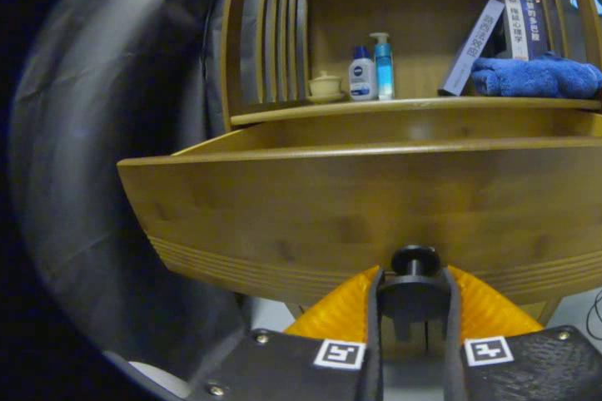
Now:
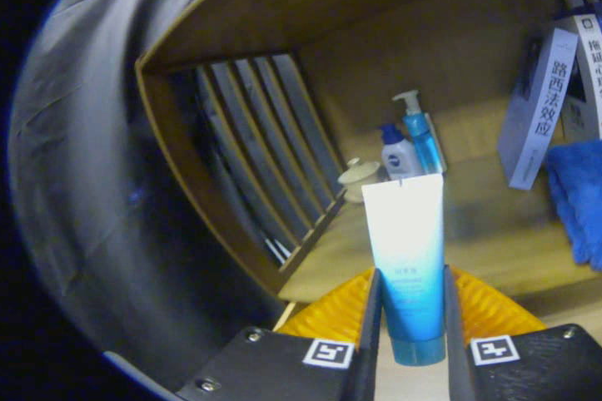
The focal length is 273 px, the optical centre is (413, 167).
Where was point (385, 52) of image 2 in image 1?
[374, 10]
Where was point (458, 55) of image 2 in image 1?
[424, 22]
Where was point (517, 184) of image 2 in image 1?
[449, 88]
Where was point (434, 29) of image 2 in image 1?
[413, 3]
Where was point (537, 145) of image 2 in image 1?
[467, 61]
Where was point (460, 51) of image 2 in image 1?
[426, 20]
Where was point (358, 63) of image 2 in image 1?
[352, 13]
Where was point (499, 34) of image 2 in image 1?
[455, 14]
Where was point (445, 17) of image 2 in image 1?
out of view
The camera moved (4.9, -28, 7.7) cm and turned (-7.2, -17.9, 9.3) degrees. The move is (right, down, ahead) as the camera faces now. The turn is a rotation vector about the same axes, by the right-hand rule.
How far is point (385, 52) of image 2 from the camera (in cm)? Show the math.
Match in image 1: (374, 10)
Lens distortion: too large to triangulate
Depth by eye ≈ 46.1 cm
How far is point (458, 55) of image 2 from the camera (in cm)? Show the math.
Match in image 1: (424, 22)
Lens distortion: too large to triangulate
Depth by eye ≈ 44.0 cm
